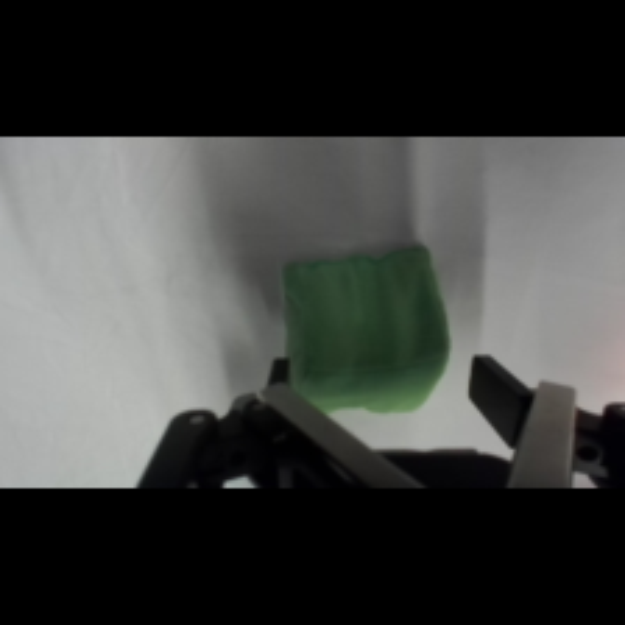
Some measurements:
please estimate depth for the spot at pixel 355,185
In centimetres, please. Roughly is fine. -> Along the camera's viewing axis, the spot at pixel 355,185 is 18 centimetres out.
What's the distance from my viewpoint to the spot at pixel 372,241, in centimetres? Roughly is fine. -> The distance between the lens and the spot at pixel 372,241 is 19 centimetres.
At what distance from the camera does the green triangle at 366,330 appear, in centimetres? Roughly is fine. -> The image puts the green triangle at 366,330 at a depth of 16 centimetres.
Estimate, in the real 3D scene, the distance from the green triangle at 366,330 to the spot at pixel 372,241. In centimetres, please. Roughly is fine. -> Taking depth into account, the green triangle at 366,330 and the spot at pixel 372,241 are 5 centimetres apart.
